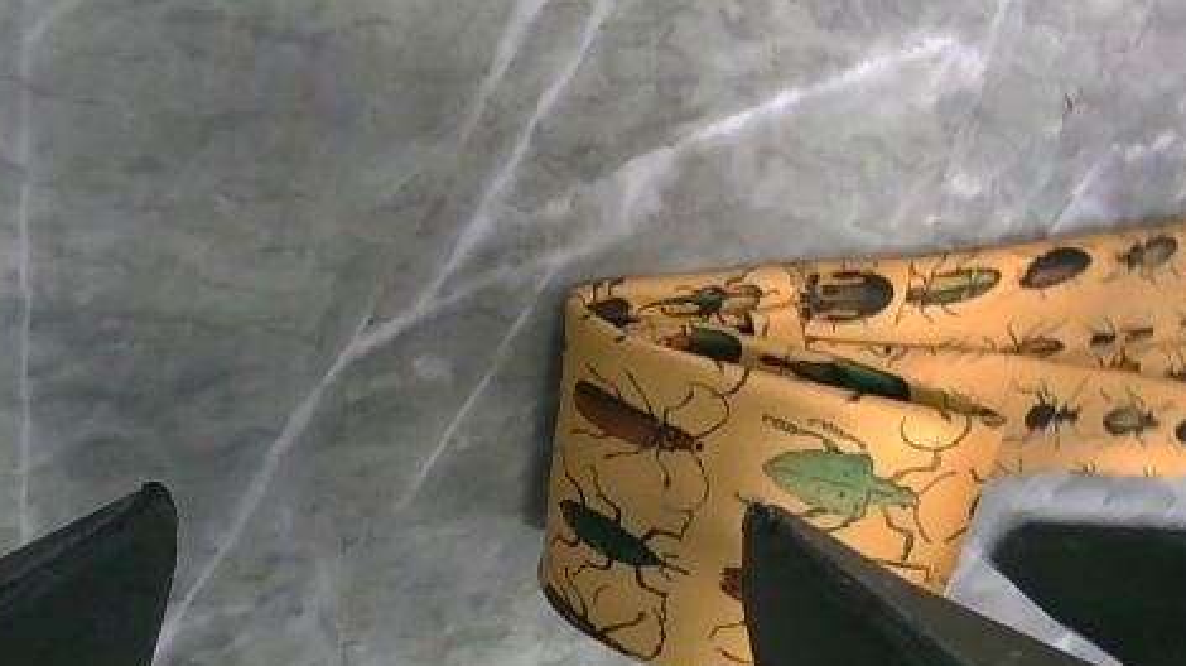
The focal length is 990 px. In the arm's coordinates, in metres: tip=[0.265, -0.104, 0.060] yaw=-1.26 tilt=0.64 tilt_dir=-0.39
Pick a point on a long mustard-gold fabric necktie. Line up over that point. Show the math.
Long mustard-gold fabric necktie: at (854, 394)
Where the gripper would land: (350, 398)
Error right in the image ≈ 0.072 m
Error up in the image ≈ 0.011 m
Image right, in the arm's axes = (cos(yaw), sin(yaw)) = (cos(-1.26), sin(-1.26)) = (0.306, -0.952)
Image up, in the arm's axes = (-sin(yaw), cos(yaw)) = (0.952, 0.306)
Move = error right × image right + error up × image up = 0.072 × (0.306, -0.952) + 0.011 × (0.952, 0.306) = (0.033, -0.065) m
New position = tip + move = (0.265, -0.104) + (0.033, -0.065) = (0.298, -0.169) m
Length of the move = √(0.033² + (-0.065)²) = 0.073 m
Lined up already (within 0.02 m)? 0.073 ≥ 0.02, so no
